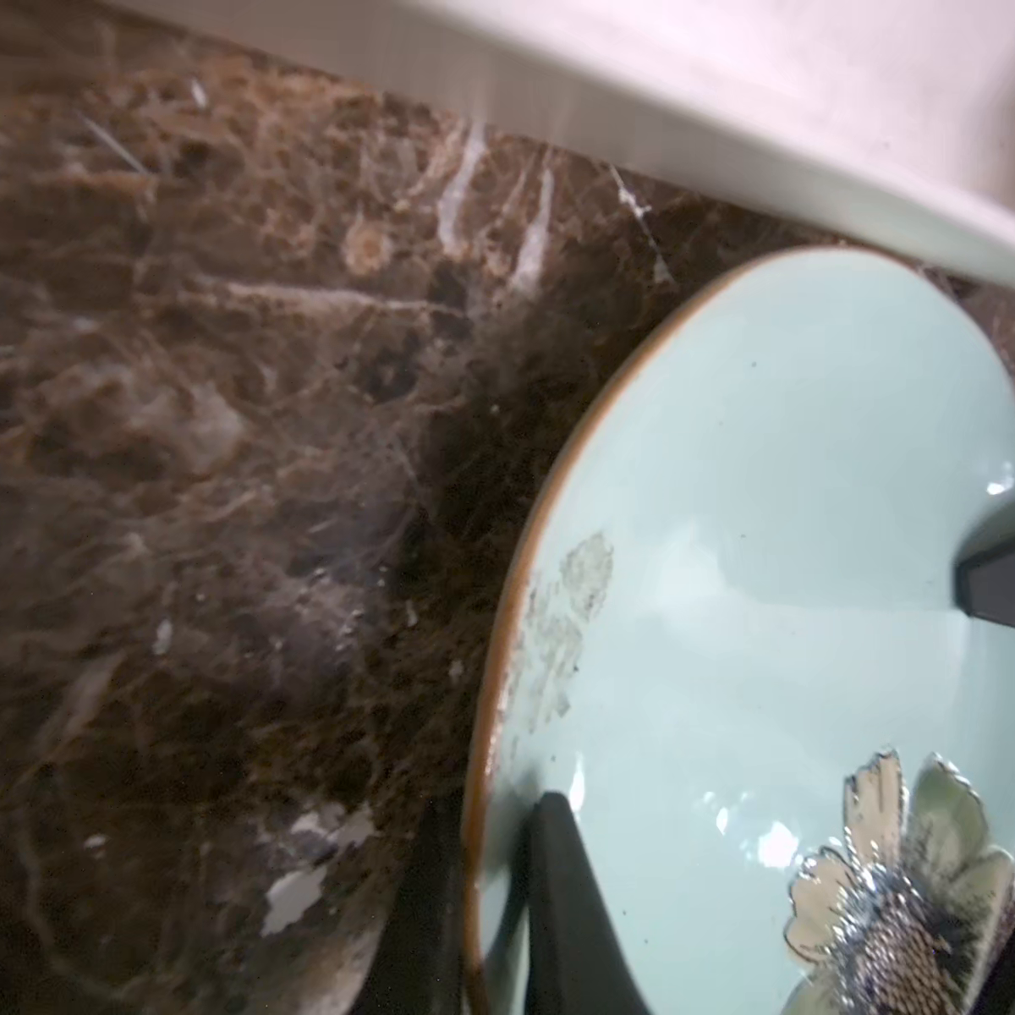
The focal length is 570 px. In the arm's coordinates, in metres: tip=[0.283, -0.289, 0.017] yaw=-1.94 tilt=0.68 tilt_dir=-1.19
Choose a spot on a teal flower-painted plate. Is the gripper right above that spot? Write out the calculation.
Teal flower-painted plate: pixel (779, 724)
Where the gripper would land: (487, 836)
Error right in the picture ≈ 0.082 m
Error up in the picture ≈ 0.002 m
Picture right, in the arm's axes = (cos(yaw), sin(yaw)) = (cos(-1.94), sin(-1.94)) = (-0.361, -0.933)
Picture up, in the arm's axes = (-sin(yaw), cos(yaw)) = (0.933, -0.361)
Move = error right × picture right + error up × picture up = 0.082 × (-0.361, -0.933) + 0.002 × (0.933, -0.361) = (-0.028, -0.077) m
New position = tip + move = (0.283, -0.289) + (-0.028, -0.077) = (0.255, -0.366) m
Distance to move = √((-0.028)² + (-0.077)²) = 0.082 m
Lined up (within 0.02 m)? 0.082 ≥ 0.02, so no
